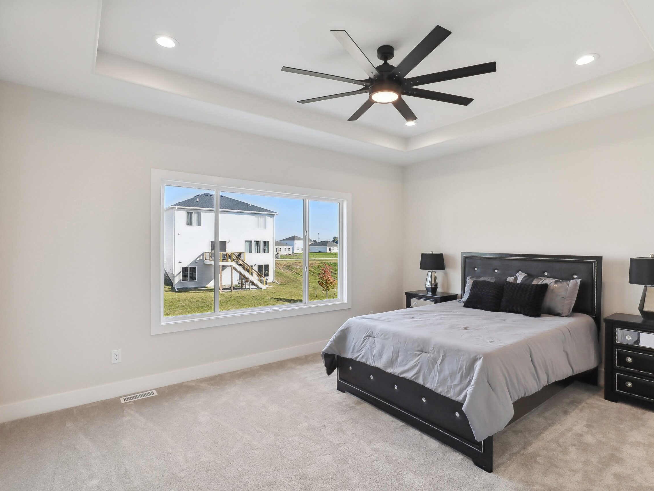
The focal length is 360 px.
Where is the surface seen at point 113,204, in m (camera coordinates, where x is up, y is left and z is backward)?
(0.36, 1.85, -3.25)

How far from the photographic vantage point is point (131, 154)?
335 cm

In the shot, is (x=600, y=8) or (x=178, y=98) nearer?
(x=600, y=8)

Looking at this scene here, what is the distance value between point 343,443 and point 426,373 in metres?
0.73

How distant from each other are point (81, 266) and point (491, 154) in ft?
14.6

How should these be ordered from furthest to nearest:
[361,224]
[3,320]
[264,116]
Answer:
[361,224] → [264,116] → [3,320]

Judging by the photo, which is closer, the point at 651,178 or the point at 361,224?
the point at 651,178

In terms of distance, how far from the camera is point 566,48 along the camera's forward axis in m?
2.54

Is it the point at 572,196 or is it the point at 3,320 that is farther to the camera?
the point at 572,196

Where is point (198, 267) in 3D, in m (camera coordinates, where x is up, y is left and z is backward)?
(-0.24, 1.34, -3.88)

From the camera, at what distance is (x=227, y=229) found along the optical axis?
407 cm

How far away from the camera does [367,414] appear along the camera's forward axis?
2.84 meters

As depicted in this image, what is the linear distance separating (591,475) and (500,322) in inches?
49.3

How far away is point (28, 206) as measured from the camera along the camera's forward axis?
9.55ft

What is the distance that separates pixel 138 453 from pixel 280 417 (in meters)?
0.95

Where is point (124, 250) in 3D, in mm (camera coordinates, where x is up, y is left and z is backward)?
(-49, 1791, -3306)

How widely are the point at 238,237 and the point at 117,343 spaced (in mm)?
1541

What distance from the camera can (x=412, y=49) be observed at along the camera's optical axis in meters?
2.50

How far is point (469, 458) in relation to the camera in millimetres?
2221

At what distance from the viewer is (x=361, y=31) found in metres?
2.42

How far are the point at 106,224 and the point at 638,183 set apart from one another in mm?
4764

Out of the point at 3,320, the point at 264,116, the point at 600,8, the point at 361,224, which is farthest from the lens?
the point at 361,224

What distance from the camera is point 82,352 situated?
311cm
